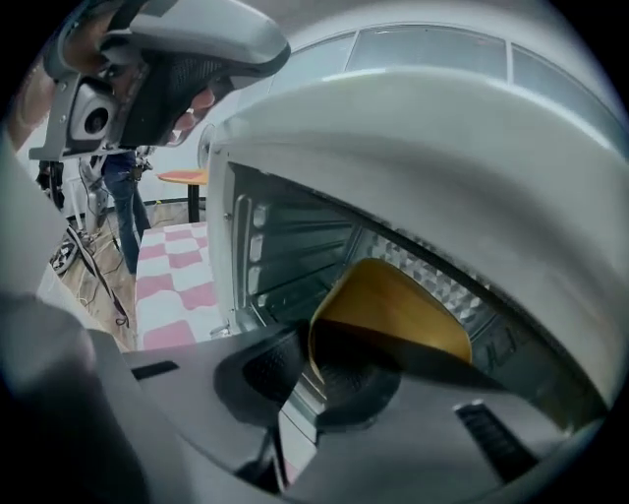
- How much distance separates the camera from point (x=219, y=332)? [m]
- 0.174 meters.
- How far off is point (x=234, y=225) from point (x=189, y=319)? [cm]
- 19.9 centimeters.
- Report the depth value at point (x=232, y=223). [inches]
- 4.5 inches.
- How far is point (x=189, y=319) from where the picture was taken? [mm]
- 182 millimeters.
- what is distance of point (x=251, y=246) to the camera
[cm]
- 14.0 centimeters.
